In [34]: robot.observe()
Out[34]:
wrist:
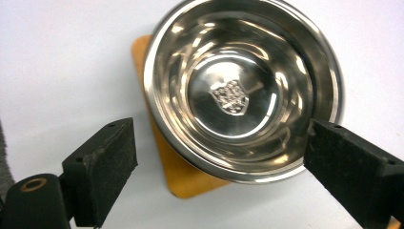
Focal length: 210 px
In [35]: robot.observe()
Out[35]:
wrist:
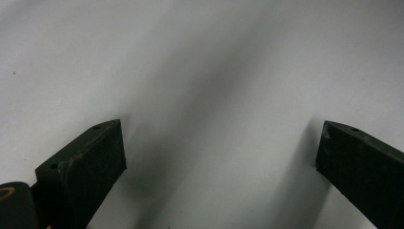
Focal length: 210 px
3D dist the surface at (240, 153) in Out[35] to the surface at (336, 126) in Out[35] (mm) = 41
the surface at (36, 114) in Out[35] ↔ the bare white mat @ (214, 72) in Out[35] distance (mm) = 92
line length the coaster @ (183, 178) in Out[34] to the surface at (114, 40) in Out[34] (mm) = 133
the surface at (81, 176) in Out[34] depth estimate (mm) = 61
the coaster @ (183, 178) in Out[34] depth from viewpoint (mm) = 162
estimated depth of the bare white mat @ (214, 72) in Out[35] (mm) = 108
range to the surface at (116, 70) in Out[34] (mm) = 176
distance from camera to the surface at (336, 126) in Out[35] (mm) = 79
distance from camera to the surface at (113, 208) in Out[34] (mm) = 153
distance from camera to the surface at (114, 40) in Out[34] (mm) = 182
